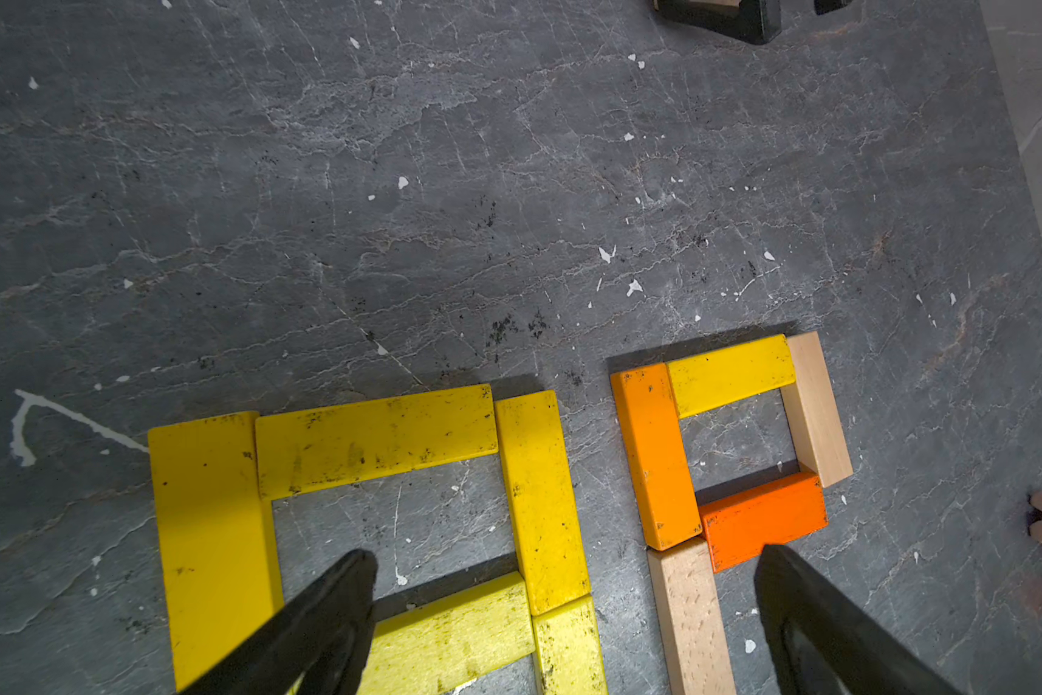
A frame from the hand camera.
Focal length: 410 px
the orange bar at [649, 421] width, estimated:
3 cm
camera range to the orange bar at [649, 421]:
21 cm
